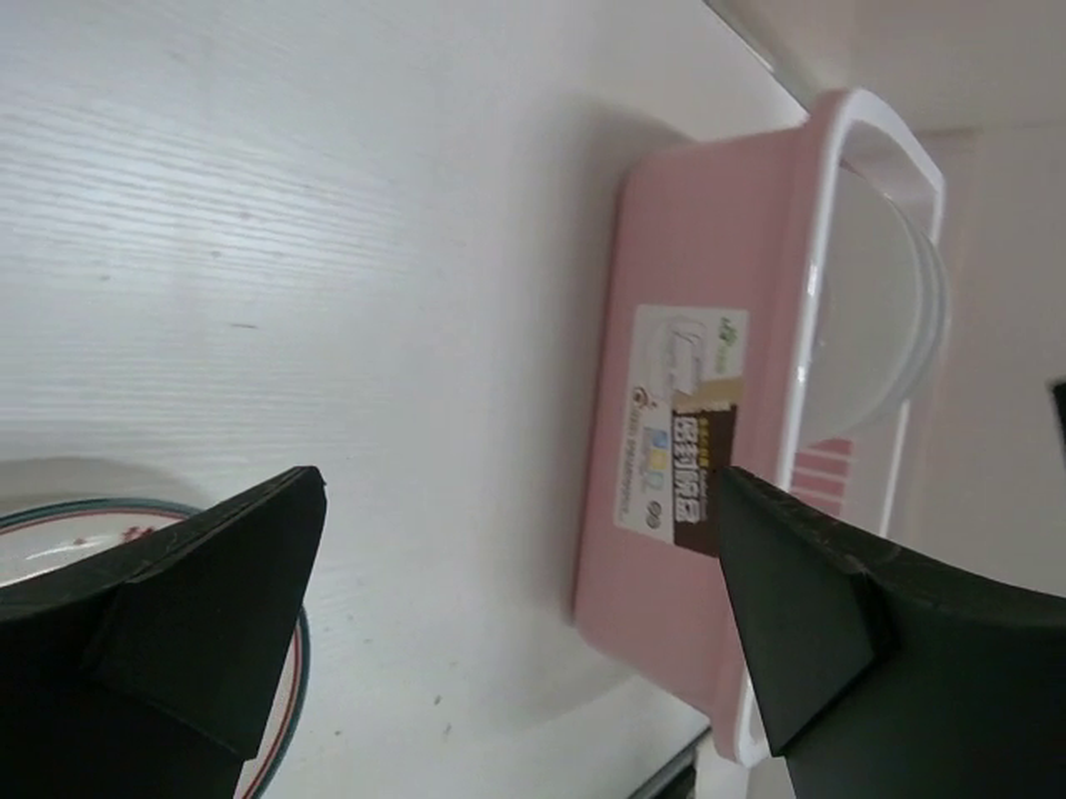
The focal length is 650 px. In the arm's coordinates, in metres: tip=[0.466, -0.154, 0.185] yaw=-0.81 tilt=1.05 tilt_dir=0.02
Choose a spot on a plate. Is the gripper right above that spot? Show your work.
Plate: at (50, 536)
Going straight down, the gripper lands at: (201, 399)
Gap right in the picture ≈ -0.056 m
Gap up in the picture ≈ -0.038 m
Picture right, in the arm's axes = (cos(yaw), sin(yaw)) = (cos(-0.81), sin(-0.81)) = (0.689, -0.724)
Picture up, in the arm's axes = (-sin(yaw), cos(yaw)) = (0.724, 0.689)
Move = gap right × picture right + gap up × picture up = -0.056 × (0.689, -0.724) + (-0.038) × (0.724, 0.689) = (-0.066, 0.014) m
New position = tip + move = (0.466, -0.154) + (-0.066, 0.014) = (0.400, -0.140) m
Length of the move = √((-0.066)² + 0.014²) = 0.067 m
Lined up (within 0.02 m)? 0.067 ≥ 0.02, so no
